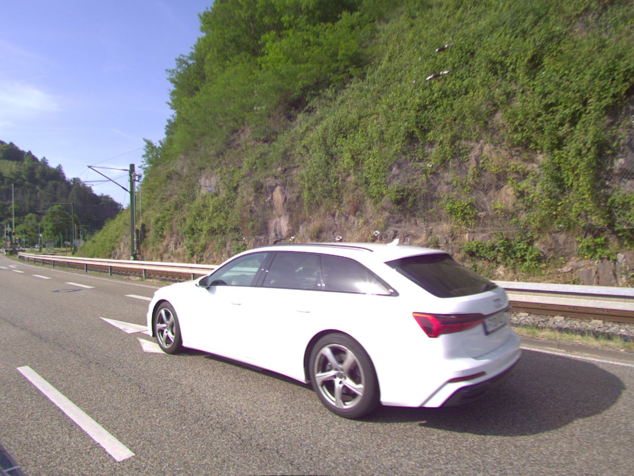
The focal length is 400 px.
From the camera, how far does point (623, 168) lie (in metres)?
11.6

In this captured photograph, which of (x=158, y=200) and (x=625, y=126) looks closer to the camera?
(x=625, y=126)

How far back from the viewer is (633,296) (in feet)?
7.65

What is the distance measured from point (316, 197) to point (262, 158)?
4.62 meters

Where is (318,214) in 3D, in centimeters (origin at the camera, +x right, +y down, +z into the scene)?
(6, -108, 1883)

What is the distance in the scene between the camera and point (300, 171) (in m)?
19.4

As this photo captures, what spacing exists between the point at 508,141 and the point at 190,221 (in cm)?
1878

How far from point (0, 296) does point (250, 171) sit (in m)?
14.4

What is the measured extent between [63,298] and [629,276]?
37.6 feet

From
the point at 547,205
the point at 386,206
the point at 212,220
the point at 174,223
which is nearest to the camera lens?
the point at 547,205

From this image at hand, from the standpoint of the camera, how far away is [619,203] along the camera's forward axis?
38.0ft

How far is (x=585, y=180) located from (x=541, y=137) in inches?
78.7

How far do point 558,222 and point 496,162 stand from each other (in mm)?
2747

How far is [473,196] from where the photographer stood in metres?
13.9

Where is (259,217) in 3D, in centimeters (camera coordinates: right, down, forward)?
(-308, -109, 2095)

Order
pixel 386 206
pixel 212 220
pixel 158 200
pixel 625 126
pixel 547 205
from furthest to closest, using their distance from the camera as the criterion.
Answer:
pixel 158 200, pixel 212 220, pixel 386 206, pixel 547 205, pixel 625 126

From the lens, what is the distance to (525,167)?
13.5 metres

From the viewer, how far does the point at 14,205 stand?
6274cm

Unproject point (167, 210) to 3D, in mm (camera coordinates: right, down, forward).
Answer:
(-10727, -1890, 27737)

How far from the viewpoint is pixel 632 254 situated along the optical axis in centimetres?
1151

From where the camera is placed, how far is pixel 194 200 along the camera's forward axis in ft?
83.0

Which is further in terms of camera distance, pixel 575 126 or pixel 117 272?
pixel 117 272

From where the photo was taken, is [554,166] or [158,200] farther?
[158,200]
